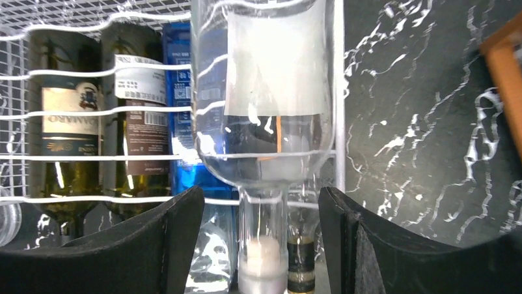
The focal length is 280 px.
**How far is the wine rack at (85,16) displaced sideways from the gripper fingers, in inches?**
That's 10.0 inches left.

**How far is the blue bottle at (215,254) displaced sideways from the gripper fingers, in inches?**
That's 2.1 inches left.

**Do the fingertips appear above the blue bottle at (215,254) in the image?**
Yes.

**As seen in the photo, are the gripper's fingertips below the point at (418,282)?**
No.

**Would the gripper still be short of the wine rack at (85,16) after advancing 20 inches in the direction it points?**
No

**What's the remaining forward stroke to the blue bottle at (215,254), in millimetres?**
27 millimetres in the pointing direction.

